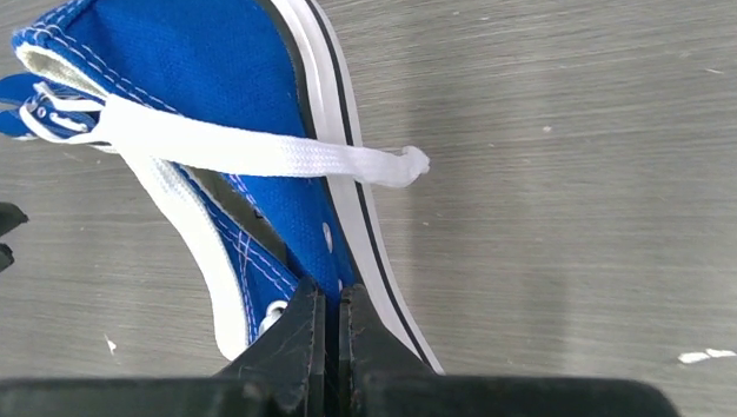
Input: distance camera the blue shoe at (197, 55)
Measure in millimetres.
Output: The depth is 123 millimeters.
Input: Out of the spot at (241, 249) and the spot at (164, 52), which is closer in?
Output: The spot at (164, 52) is closer to the camera.
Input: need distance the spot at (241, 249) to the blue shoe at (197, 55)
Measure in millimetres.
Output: Around 52 millimeters.
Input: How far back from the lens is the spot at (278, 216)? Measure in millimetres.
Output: Around 124 millimeters.
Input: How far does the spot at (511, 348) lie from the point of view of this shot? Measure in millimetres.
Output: The spot at (511, 348) sits about 342 millimeters away.
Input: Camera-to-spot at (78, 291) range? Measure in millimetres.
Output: Estimated at 517 millimeters.
